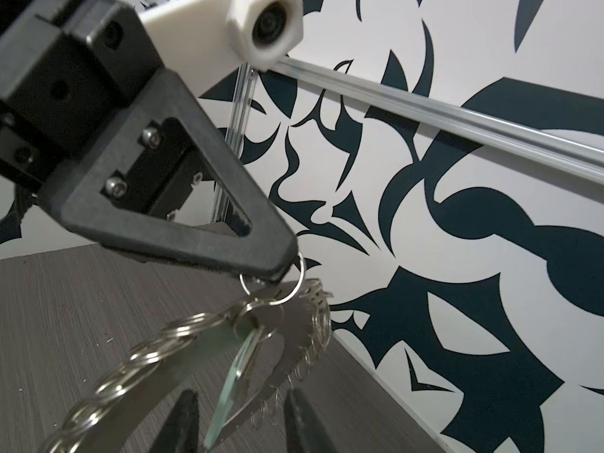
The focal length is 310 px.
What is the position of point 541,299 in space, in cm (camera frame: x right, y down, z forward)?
(29.6, 8.6, 46.2)

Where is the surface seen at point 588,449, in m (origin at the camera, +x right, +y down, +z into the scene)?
(0.335, 0.249, 0.447)

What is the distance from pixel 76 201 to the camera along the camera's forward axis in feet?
0.311

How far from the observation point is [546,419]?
1.542 ft

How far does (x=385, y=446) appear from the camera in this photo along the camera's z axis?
0.481m

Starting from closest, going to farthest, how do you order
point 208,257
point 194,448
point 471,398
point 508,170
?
1. point 194,448
2. point 208,257
3. point 508,170
4. point 471,398

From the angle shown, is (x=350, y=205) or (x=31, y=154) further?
(x=350, y=205)

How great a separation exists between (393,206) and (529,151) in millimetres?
191

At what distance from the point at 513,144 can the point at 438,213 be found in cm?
13.1

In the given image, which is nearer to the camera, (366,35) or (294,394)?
(294,394)

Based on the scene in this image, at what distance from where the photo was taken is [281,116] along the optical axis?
2.323ft

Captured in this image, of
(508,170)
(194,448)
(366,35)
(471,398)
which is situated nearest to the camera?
(194,448)

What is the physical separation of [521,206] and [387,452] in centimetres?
36.2

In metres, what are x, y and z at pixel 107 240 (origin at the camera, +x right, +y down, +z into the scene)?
(-0.067, 0.004, 0.097)

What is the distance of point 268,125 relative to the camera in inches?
29.08

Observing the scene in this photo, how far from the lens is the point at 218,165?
107 mm

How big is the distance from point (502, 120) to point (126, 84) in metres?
0.459

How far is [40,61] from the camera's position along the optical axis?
0.079 metres

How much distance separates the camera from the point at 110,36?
0.296ft

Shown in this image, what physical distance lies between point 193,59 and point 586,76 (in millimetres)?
455

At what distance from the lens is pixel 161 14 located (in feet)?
0.380

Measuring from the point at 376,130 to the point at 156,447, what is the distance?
565mm
